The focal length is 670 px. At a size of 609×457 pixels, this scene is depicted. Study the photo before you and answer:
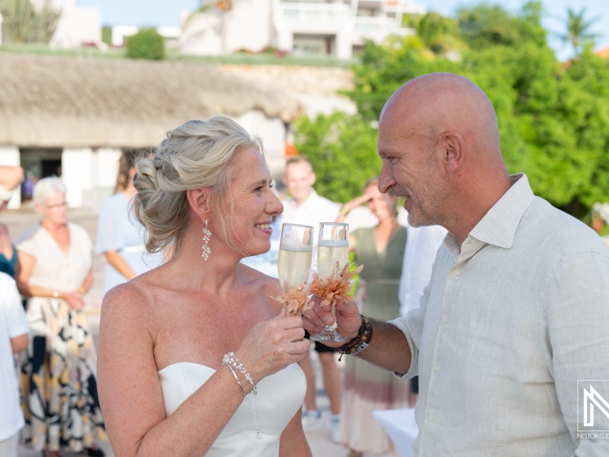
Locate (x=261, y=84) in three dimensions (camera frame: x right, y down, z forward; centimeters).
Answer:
(-228, -767, 3581)

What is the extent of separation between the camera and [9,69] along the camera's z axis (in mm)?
29038

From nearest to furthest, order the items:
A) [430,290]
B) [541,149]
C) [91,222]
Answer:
[430,290] < [91,222] < [541,149]

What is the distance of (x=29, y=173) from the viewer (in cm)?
2824

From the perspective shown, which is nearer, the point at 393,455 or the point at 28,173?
the point at 393,455

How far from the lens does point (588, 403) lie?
64.1 inches

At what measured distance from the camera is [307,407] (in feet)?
21.6

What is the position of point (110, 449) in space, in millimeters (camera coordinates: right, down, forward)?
(-1701, 1933, 5872)

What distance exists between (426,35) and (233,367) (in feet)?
140

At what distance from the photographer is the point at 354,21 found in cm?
4635

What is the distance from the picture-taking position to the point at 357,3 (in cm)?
5229

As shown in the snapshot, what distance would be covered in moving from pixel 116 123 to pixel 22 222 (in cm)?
739

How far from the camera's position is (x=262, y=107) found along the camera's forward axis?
3101 cm

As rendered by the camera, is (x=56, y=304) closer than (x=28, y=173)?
Yes

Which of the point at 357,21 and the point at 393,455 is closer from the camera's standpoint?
the point at 393,455

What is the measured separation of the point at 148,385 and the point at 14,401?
2.62 meters

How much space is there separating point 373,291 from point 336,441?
4.64ft

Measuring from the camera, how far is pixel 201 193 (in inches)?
94.7

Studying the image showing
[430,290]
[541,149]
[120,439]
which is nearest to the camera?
[120,439]

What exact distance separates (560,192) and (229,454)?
24.9 metres

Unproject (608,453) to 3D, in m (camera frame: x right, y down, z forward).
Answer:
(0.73, 0.54, 1.61)

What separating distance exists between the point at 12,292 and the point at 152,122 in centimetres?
2489

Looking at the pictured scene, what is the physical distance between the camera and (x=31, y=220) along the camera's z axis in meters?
21.5
